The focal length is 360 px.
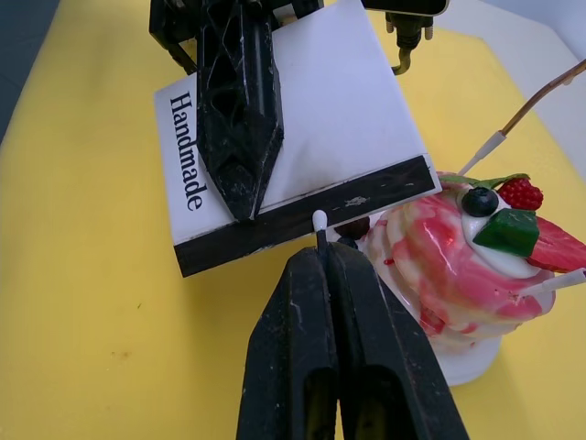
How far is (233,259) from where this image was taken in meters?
0.114

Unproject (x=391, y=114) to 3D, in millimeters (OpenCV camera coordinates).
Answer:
(31, -33, 113)

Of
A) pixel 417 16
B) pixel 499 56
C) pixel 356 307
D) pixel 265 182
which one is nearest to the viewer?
pixel 356 307

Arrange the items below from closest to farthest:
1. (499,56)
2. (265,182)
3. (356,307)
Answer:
(356,307)
(265,182)
(499,56)

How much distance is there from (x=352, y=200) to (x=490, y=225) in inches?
3.07

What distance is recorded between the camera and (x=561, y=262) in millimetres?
152

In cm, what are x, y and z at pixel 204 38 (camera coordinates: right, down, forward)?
(-3.1, -6.2, 12.4)

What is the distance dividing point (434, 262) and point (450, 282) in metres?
0.011

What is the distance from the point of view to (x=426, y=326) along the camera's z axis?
6.94 inches

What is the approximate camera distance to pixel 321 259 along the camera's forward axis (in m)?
0.087

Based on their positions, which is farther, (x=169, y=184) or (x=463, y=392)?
(x=463, y=392)

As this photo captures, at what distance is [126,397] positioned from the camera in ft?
0.482

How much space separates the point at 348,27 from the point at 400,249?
0.101m

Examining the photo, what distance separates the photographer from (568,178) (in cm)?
37.5

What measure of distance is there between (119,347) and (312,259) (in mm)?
118

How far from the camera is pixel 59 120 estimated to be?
20.5cm

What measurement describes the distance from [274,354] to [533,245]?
13.5 cm

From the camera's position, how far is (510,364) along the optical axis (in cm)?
21.8

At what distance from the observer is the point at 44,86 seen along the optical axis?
0.710ft

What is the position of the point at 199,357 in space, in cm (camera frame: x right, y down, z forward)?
(-4.4, 6.5, 16.5)

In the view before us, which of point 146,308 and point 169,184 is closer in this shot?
point 169,184

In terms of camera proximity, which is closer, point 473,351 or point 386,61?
point 386,61

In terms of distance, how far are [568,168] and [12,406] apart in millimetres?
494
